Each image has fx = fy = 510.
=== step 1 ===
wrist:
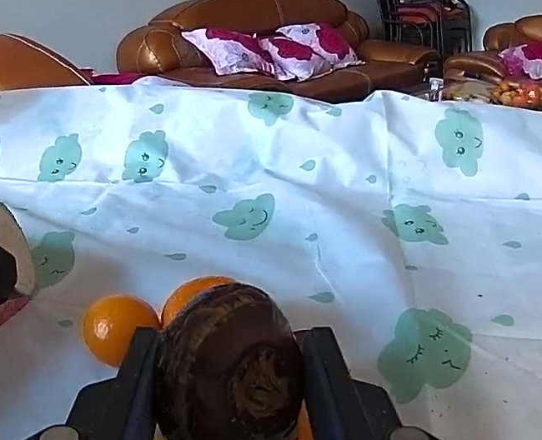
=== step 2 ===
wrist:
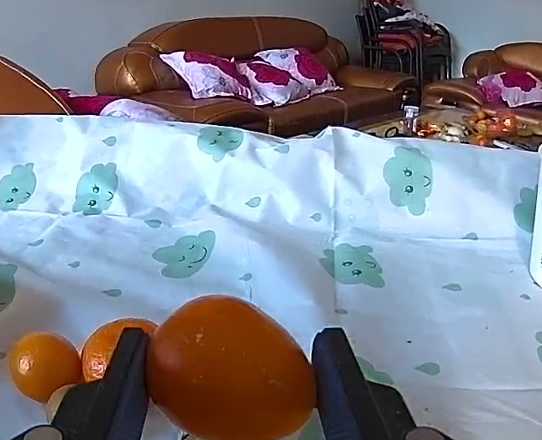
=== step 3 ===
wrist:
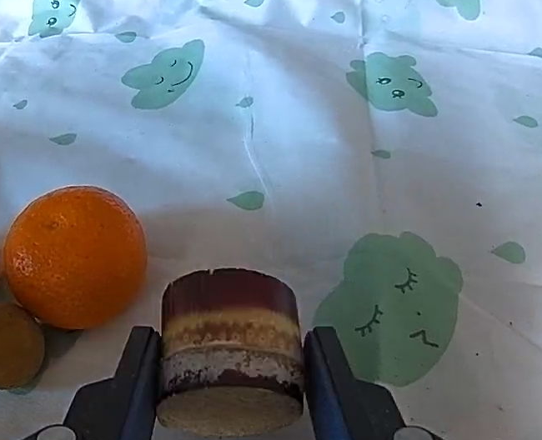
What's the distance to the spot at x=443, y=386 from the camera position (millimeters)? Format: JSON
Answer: {"answer_mm": 137}
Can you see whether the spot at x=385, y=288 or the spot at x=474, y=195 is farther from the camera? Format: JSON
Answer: {"answer": "spot at x=474, y=195"}
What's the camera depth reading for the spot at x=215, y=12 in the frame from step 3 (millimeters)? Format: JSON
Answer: {"answer_mm": 315}
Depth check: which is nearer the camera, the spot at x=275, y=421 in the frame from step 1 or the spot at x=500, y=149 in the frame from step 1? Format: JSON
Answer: {"answer": "spot at x=275, y=421 in the frame from step 1"}
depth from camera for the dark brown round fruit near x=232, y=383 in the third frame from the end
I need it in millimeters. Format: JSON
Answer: {"answer_mm": 104}
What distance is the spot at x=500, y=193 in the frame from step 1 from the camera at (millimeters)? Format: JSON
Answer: {"answer_mm": 403}
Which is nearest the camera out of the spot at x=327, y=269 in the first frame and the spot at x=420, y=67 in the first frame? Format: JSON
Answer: {"answer": "spot at x=327, y=269 in the first frame"}
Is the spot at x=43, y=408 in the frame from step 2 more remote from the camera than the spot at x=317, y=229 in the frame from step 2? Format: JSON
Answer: {"answer": false}
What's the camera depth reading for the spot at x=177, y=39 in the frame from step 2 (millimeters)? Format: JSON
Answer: {"answer_mm": 2799}
